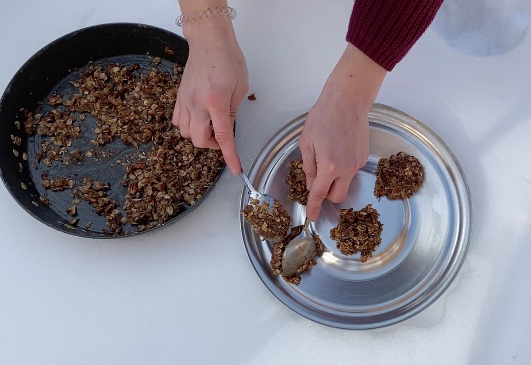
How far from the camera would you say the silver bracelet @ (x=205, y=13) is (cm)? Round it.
Close to 72 cm.

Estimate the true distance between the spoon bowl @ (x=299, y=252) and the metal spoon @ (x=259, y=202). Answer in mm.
It's about 73 mm.

